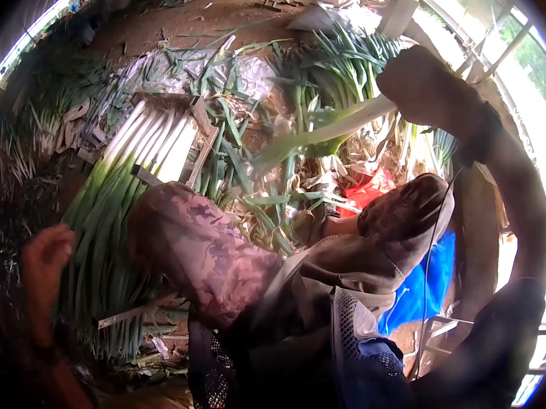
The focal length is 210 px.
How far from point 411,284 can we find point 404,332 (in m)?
0.300

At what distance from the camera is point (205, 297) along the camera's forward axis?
356 millimetres

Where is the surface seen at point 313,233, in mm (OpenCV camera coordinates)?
(153, 110, 775)

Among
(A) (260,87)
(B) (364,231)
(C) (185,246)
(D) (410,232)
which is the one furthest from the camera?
(A) (260,87)

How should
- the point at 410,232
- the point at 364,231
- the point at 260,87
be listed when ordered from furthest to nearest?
the point at 260,87, the point at 364,231, the point at 410,232

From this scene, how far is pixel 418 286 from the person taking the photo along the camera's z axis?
2.132 ft

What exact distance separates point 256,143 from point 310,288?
665 millimetres

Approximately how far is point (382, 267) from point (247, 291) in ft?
0.987

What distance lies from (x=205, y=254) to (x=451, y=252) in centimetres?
104.2

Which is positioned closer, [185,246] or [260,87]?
[185,246]

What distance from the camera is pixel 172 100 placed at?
555 mm

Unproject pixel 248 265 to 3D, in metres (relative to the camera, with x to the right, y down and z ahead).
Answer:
(-0.054, 0.134, 0.446)

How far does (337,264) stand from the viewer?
0.483 m

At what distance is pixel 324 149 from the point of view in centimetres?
54.3

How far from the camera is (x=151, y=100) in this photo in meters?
0.570

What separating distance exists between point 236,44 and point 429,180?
4.603ft

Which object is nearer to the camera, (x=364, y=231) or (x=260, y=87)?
(x=364, y=231)

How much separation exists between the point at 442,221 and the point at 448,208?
0.033 meters

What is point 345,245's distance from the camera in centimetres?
49.5

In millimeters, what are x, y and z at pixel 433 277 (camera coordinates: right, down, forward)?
(718, 323, 688)

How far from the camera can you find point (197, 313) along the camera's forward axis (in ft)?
1.213

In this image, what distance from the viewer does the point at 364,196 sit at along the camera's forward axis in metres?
0.780

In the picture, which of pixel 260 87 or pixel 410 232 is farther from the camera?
pixel 260 87
